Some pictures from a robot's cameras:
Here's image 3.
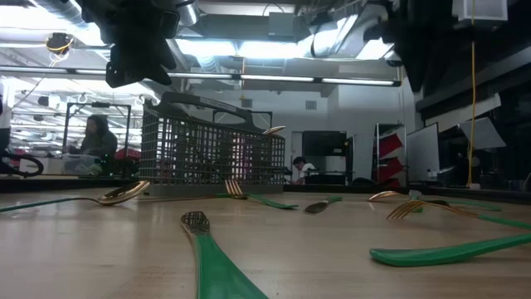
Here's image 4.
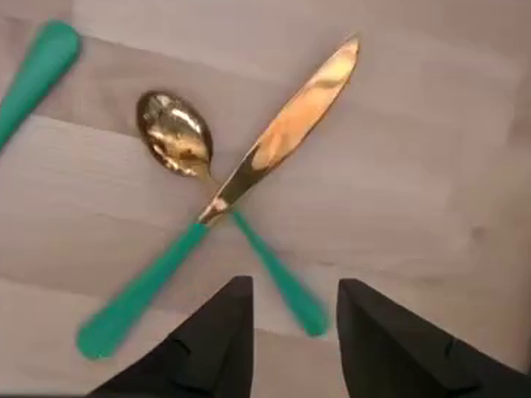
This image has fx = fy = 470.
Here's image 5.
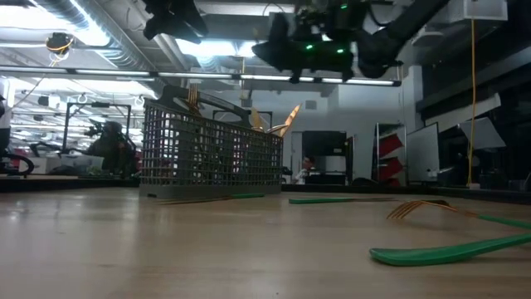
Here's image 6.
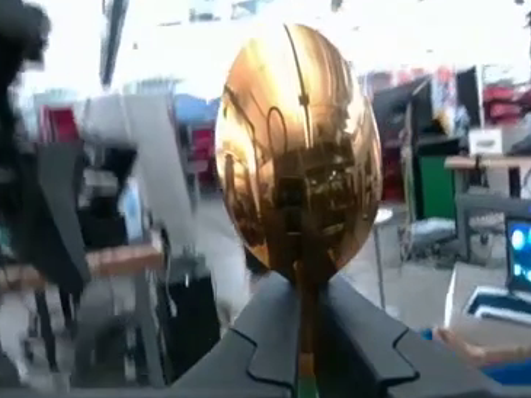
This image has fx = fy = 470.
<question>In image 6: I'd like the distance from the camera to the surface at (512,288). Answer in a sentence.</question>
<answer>From the lens, the surface at (512,288) is about 200.0 centimeters away.</answer>
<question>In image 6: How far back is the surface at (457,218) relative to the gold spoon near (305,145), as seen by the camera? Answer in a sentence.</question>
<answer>Measured from the camera, the surface at (457,218) sits behind the gold spoon near (305,145) by 357.0 centimeters.</answer>
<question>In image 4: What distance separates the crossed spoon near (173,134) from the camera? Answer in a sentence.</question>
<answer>The crossed spoon near (173,134) sits 27.0 centimeters from the camera.</answer>
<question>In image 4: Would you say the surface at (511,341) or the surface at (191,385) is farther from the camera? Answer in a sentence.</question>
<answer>Of the surface at (511,341) and the surface at (191,385), the more remote from the camera is the surface at (511,341).</answer>
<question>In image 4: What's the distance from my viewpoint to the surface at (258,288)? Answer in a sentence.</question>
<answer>The distance between the lens and the surface at (258,288) is 28.3 centimeters.</answer>
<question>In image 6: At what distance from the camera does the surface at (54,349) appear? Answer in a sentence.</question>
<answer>Looking through the camera, the surface at (54,349) is about 246.0 centimeters away.</answer>
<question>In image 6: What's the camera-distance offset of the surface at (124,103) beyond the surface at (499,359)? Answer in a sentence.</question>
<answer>The surface at (124,103) is more remote from the camera than the surface at (499,359) by 198.9 centimeters.</answer>
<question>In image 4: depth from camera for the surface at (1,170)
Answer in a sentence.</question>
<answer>Measured from the camera, the surface at (1,170) is 26.5 centimeters away.</answer>
